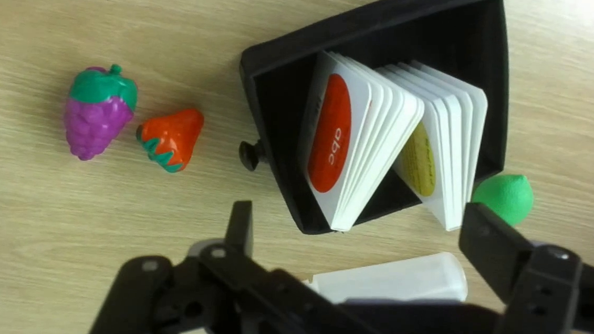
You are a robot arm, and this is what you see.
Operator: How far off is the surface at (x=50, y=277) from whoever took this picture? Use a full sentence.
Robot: Measured from the camera, the surface at (x=50, y=277) is 361 millimeters away.
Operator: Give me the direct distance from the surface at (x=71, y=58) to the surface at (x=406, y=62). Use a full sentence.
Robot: distance from the surface at (x=71, y=58) to the surface at (x=406, y=62) is roughly 251 millimeters
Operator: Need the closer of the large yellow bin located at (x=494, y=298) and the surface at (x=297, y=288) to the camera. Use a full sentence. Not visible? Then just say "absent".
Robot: absent
